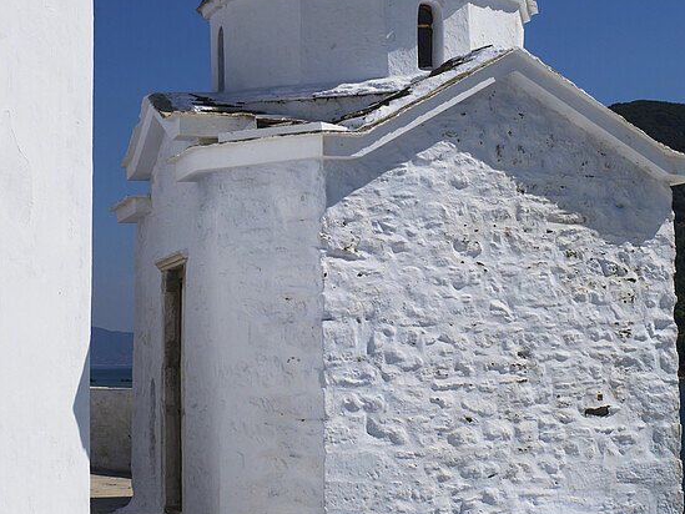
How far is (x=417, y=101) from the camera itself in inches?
322

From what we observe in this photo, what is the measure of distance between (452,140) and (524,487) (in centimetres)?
241

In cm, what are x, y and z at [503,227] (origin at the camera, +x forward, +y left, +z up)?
(862, -110, 20)

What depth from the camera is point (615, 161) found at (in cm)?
911

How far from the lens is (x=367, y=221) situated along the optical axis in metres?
8.07

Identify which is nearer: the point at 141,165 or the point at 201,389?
the point at 201,389

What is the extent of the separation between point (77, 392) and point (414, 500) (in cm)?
257

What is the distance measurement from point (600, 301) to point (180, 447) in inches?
132

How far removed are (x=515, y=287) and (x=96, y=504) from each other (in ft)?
15.9

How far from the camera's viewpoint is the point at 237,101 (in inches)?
409

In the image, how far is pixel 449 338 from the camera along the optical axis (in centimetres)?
834

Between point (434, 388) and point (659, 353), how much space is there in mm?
1932

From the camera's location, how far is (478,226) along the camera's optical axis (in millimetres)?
8515

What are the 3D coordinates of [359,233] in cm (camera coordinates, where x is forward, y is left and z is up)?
(803, -11, 15)

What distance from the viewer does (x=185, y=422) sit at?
894 cm

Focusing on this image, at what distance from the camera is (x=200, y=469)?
28.2 feet

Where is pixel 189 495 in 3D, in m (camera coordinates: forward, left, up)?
(8.84, 1.11, -1.73)

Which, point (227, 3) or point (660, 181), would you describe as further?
point (227, 3)

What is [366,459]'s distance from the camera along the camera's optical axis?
793 cm

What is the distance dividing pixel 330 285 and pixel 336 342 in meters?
0.37

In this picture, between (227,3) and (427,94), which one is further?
(227,3)
